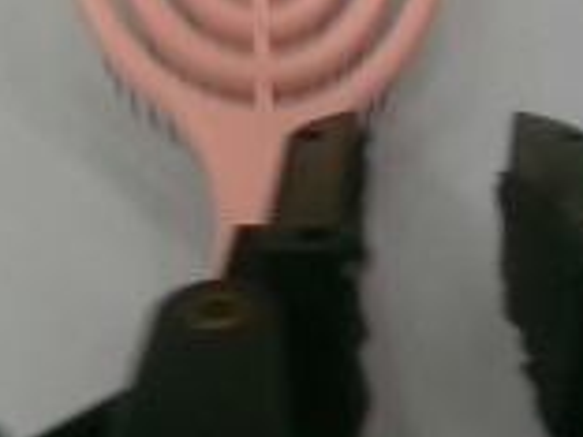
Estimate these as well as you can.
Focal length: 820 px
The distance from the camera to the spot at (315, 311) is 8.2 centimetres.
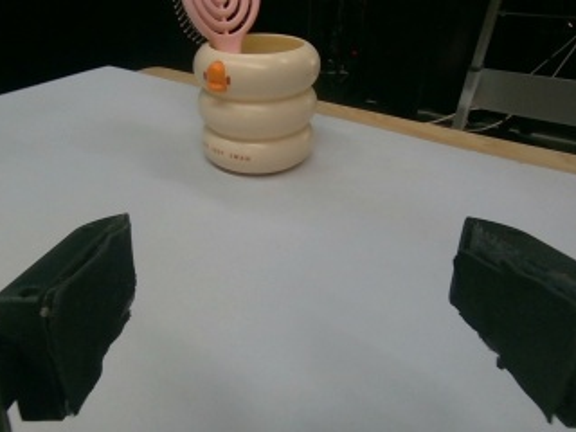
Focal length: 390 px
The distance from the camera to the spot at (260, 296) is 22.5 centimetres.
